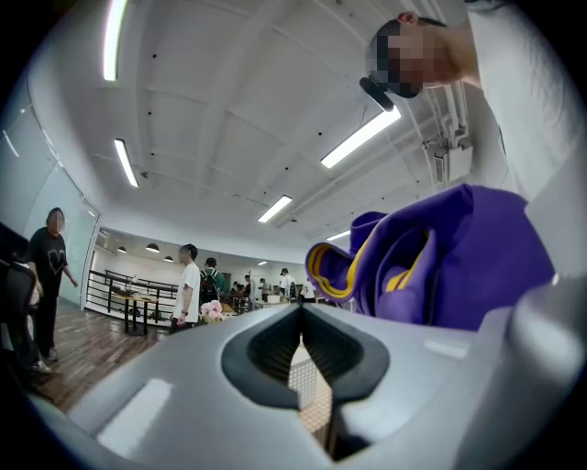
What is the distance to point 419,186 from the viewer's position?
9.177ft

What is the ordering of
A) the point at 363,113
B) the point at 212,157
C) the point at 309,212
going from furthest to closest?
the point at 309,212 → the point at 212,157 → the point at 363,113

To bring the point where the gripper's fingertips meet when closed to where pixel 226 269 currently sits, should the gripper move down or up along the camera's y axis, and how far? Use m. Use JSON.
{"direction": "down", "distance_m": 1.395}

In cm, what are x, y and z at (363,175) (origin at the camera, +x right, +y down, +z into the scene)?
(153.3, -132.7, 278.7)

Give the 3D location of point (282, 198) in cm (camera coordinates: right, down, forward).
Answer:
(-24.5, -67.3, 251.7)

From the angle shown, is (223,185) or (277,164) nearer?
(277,164)

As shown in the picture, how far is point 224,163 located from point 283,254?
321.8 centimetres

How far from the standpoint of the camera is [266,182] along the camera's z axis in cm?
320.4

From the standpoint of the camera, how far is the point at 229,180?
3127mm

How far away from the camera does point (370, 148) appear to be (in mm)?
2210

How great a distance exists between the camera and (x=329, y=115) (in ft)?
5.834

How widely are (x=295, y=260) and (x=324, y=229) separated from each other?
5.059 ft

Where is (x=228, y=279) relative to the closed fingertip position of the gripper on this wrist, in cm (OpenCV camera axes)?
(-276.4, 180.4, 517.5)

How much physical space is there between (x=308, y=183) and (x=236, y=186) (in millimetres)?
1858

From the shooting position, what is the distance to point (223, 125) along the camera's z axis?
189.0 centimetres

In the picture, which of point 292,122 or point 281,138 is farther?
point 281,138

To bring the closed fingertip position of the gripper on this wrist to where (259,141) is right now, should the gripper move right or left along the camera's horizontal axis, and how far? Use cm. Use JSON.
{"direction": "left", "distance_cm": 68.8}

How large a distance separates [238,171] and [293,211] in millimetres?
1868

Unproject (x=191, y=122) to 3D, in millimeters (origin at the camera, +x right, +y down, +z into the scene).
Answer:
(-1822, -1973, 1680)

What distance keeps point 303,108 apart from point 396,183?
2.706 m

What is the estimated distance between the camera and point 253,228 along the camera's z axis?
14.104 feet

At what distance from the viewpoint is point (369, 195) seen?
132.35 inches

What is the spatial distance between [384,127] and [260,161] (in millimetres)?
2331

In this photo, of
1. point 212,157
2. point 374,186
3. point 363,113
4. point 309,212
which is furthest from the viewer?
point 309,212

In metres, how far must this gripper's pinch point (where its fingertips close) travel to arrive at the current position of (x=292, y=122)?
2.659

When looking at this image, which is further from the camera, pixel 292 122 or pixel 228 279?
pixel 228 279

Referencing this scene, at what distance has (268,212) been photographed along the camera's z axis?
2917mm
